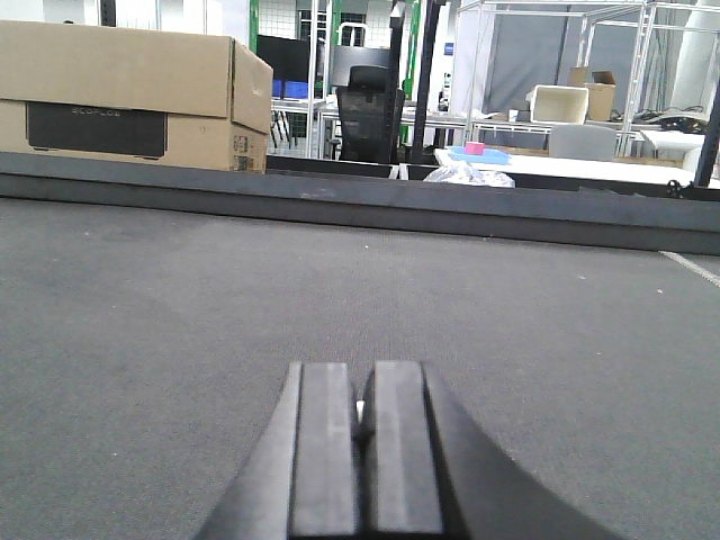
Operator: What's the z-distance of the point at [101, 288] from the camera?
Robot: About 60.7 cm.
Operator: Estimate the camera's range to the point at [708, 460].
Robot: About 38.6 cm.
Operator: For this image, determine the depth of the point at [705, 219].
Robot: About 90.3 cm.
